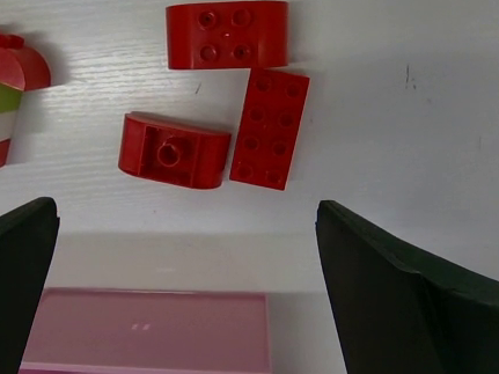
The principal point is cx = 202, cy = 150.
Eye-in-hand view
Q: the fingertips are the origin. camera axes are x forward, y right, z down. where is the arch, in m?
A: (0.067, 0.018, -0.075)
